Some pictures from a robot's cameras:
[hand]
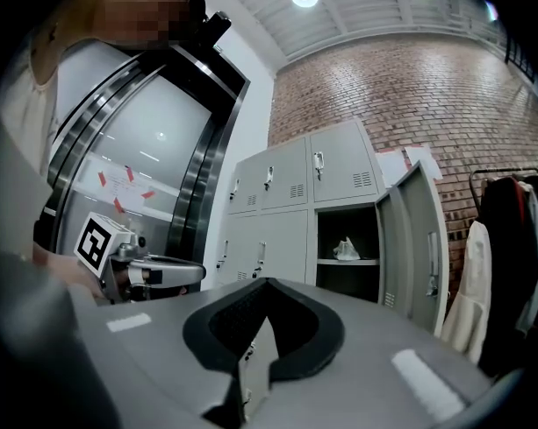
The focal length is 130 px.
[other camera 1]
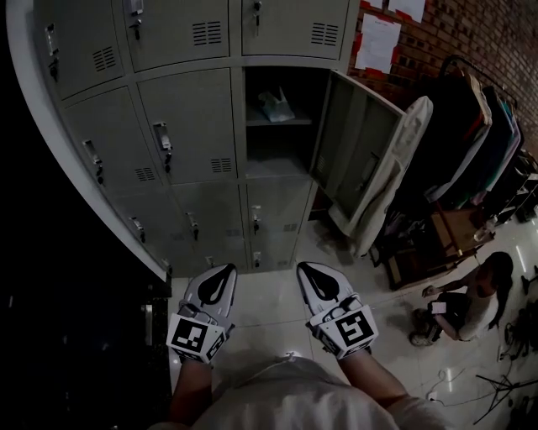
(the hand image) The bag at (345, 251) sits 47.1 cm from the camera.
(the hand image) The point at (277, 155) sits 78.5 cm from the camera.
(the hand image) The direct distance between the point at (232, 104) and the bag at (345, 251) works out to 161.4 cm.
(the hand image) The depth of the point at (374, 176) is 43.6 cm.
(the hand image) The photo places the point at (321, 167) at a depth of 58.6 cm.
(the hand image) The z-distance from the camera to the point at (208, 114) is 110.6 cm.
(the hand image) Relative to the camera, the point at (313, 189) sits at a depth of 58.1 cm.
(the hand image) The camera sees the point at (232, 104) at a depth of 113.4 cm.
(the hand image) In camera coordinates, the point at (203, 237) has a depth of 76.7 cm.
